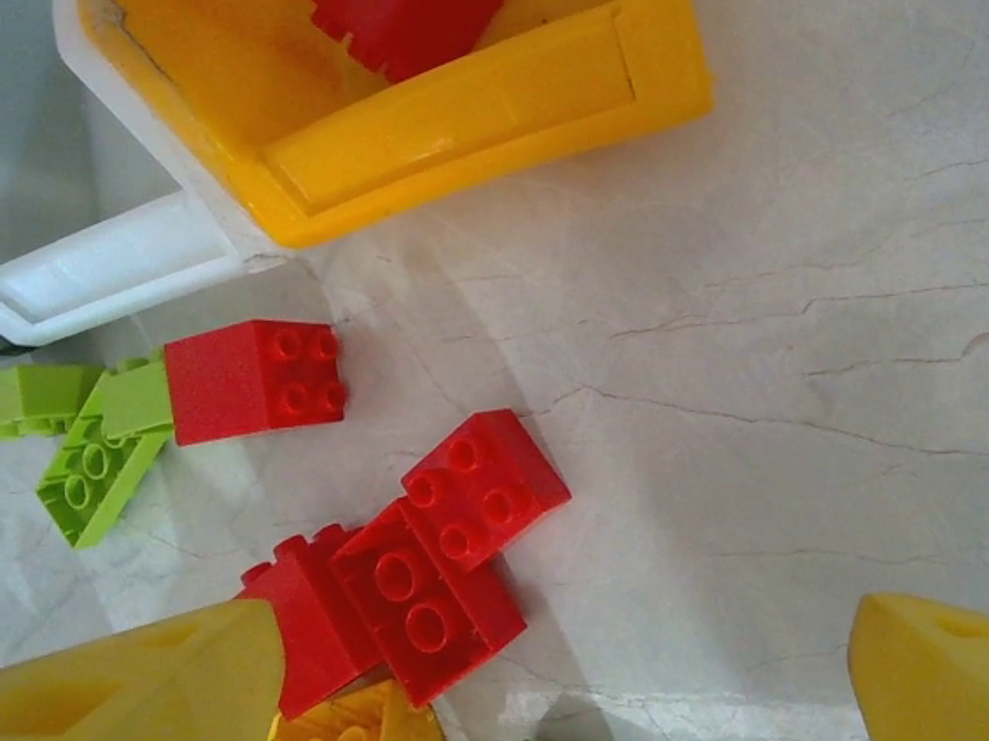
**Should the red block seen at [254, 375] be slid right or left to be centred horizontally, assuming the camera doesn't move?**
right

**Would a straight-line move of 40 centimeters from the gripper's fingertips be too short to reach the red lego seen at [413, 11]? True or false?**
false

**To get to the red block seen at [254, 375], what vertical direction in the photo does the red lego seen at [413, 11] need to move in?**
down

